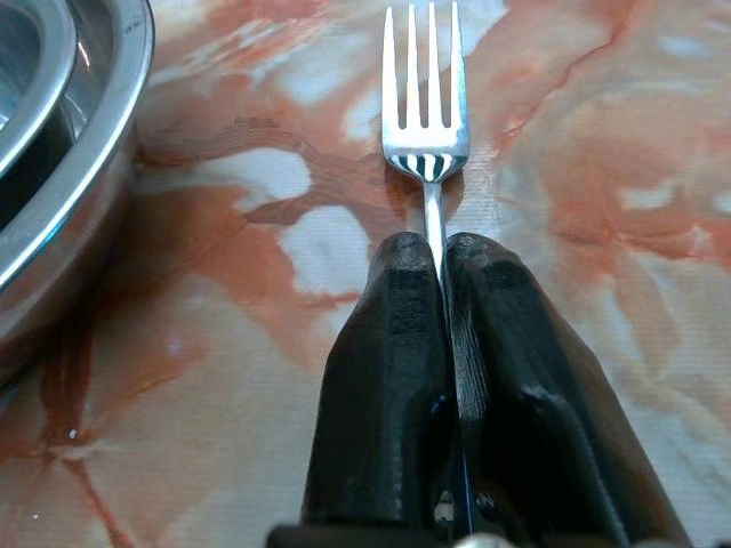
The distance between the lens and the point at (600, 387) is 2.8 inches.
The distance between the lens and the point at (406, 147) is 5.3 inches.
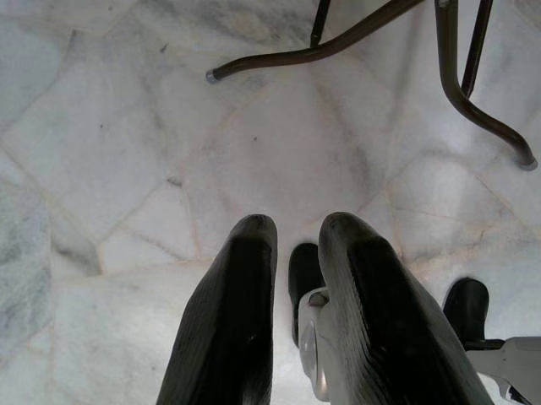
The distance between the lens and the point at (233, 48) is 27.6 inches.
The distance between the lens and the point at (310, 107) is 26.9 inches.
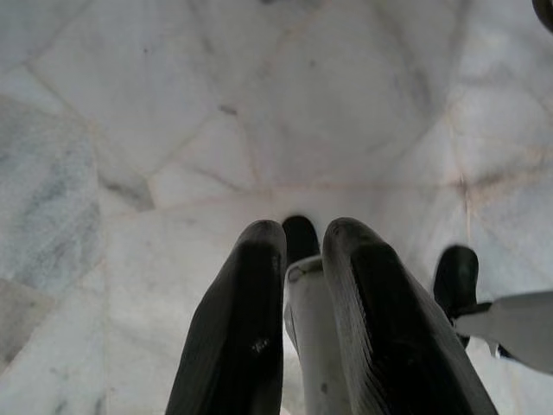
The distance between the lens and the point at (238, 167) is 26.0 inches.
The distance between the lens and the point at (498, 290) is 26.1 inches.
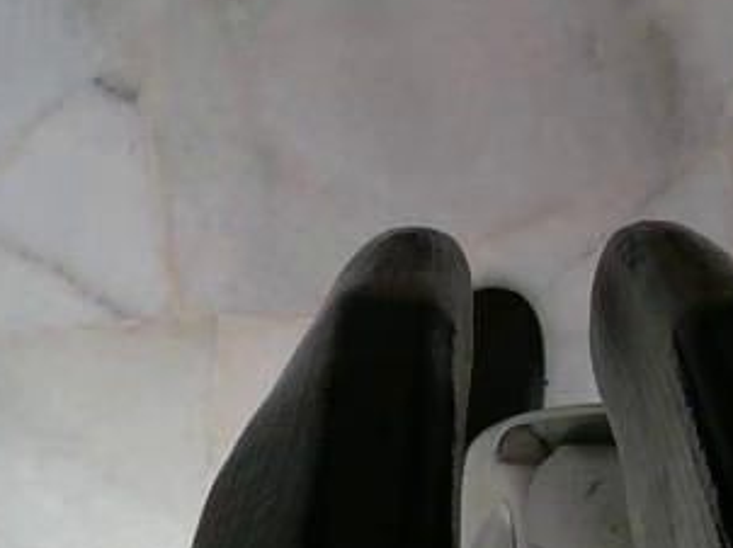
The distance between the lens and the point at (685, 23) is 25.5 inches.
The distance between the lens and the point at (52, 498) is 27.3 inches.
